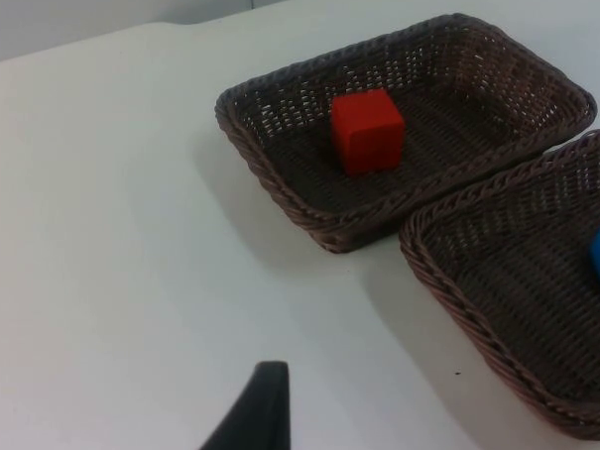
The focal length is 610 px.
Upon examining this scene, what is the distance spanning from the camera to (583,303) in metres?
0.454

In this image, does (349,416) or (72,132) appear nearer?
(349,416)

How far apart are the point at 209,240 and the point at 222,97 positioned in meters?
0.124

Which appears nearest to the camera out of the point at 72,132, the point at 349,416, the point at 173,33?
the point at 349,416

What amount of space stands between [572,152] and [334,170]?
0.195 metres

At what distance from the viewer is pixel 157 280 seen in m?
0.487

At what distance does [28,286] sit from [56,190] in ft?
0.351

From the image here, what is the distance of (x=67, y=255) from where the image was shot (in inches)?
19.88

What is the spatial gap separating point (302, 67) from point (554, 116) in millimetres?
229

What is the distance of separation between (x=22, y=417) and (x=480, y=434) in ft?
0.999

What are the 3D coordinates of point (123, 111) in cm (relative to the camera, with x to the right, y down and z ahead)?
(-18.1, -11.6, 63.1)

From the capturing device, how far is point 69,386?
427 millimetres

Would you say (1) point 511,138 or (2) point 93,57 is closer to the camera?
(1) point 511,138

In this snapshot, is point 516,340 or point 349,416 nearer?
point 349,416

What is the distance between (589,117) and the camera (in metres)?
0.511

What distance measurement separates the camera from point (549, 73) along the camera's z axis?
21.66 inches

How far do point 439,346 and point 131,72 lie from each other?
449 mm

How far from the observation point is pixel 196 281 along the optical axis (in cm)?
48.5

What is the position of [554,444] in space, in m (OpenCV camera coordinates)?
(0.165, 0.142, 0.393)

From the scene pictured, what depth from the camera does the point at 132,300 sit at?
0.474m

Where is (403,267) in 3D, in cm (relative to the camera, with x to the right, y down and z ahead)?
(8.4, 3.4, 49.2)

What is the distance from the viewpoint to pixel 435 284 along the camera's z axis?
16.02 inches

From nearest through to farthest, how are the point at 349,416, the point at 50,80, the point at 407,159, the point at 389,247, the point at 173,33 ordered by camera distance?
the point at 349,416 → the point at 389,247 → the point at 407,159 → the point at 50,80 → the point at 173,33
